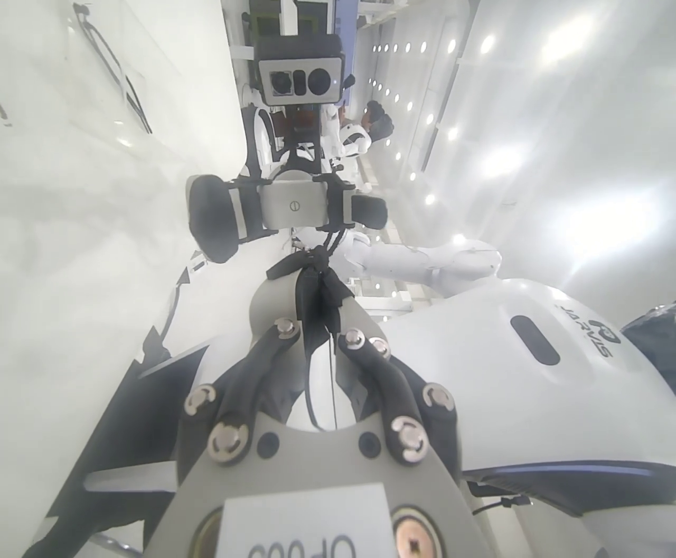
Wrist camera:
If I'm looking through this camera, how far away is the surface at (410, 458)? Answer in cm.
5.4 cm
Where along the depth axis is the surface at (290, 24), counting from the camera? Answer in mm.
1625 mm
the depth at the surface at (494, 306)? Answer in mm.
351 mm
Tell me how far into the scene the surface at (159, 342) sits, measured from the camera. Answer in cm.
76.4 cm
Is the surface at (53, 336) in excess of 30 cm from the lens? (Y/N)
N
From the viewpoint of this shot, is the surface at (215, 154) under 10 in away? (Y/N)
N
